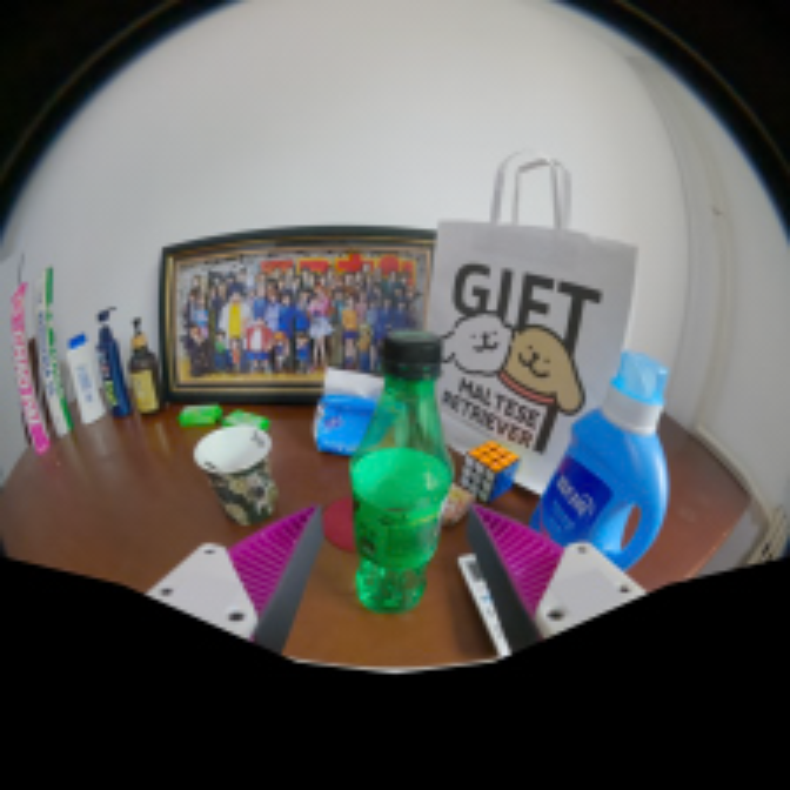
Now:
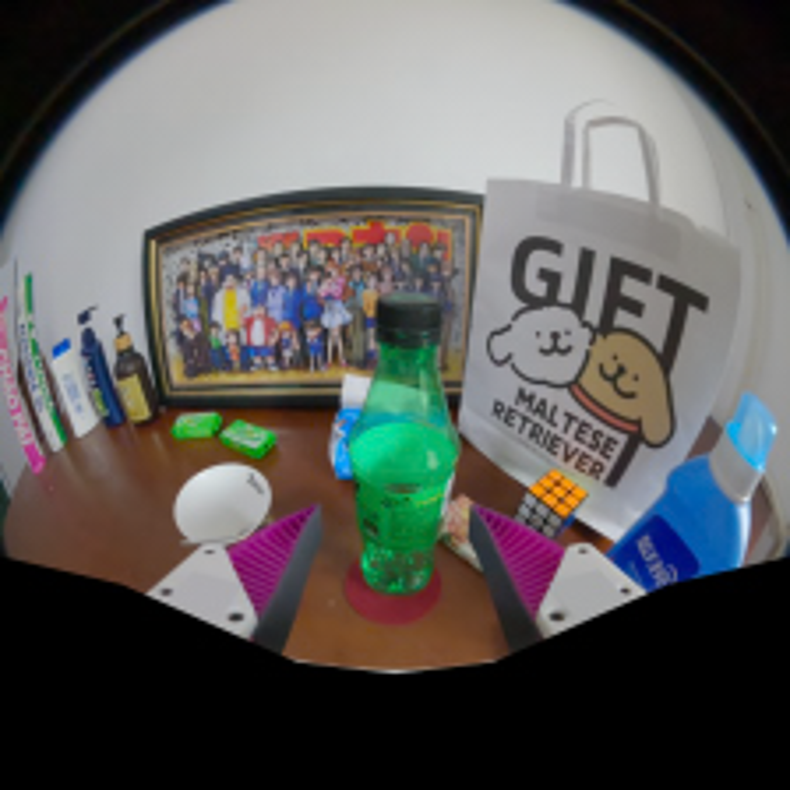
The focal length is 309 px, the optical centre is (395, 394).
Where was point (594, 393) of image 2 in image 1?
[516, 376]
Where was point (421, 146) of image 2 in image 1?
[394, 189]
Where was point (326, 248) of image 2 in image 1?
[315, 274]
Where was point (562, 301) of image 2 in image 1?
[490, 310]
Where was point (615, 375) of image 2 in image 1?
[531, 361]
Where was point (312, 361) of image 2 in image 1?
[300, 365]
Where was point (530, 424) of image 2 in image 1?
[471, 407]
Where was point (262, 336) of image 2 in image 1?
[260, 343]
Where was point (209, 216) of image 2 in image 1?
[221, 241]
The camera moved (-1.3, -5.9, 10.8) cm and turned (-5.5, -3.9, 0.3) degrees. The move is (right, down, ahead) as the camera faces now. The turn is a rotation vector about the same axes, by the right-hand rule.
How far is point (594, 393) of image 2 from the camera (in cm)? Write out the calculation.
In image 1: (516, 376)
Lens distortion: too large to triangulate
Depth by eye: about 26.3 cm
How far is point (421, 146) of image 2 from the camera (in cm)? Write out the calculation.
In image 1: (394, 189)
Lens distortion: too large to triangulate
Depth by eye: about 39.9 cm
